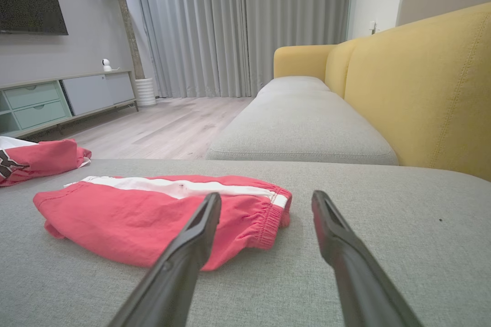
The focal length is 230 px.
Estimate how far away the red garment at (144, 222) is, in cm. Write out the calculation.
True size ≈ 28.1 cm
Edges: (46, 221), (289, 224)
Size in pixels = √((289 - 46)² + (224 - 221)²) = 243 px
Depth = focal length × true size / size in pixels = 230 × 28.1 / 243 = 26.6 cm
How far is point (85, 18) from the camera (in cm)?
241.3
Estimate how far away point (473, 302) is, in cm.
18.3
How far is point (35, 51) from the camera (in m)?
1.957
